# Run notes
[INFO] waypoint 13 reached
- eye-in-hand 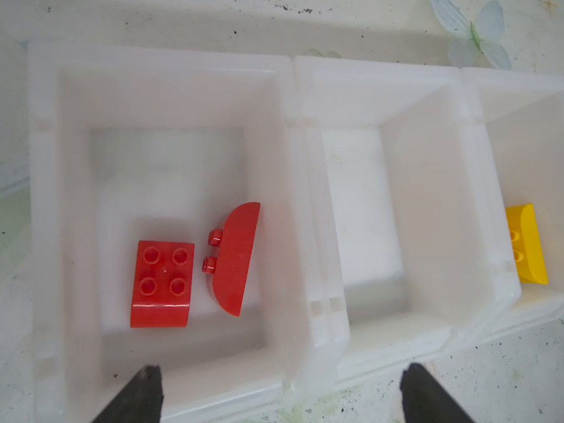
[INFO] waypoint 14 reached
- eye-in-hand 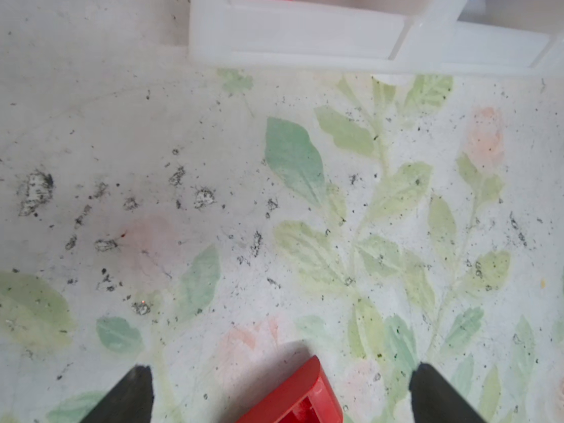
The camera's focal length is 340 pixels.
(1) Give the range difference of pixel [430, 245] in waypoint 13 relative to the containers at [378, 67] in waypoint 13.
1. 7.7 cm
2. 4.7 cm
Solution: 2. 4.7 cm
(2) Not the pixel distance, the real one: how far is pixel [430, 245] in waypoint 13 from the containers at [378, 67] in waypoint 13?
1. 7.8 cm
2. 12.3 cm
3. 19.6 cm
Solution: 2. 12.3 cm
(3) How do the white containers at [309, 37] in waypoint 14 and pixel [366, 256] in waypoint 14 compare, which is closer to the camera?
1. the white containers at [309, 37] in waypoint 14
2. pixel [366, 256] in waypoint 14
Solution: 1. the white containers at [309, 37] in waypoint 14
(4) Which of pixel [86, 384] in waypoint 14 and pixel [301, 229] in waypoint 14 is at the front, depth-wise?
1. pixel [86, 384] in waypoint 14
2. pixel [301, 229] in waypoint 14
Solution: 1. pixel [86, 384] in waypoint 14
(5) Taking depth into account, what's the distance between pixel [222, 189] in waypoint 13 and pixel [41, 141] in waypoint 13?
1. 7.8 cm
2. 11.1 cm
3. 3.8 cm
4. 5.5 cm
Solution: 2. 11.1 cm
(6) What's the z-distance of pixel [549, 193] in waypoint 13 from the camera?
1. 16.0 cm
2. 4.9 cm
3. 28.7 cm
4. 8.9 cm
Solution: 3. 28.7 cm
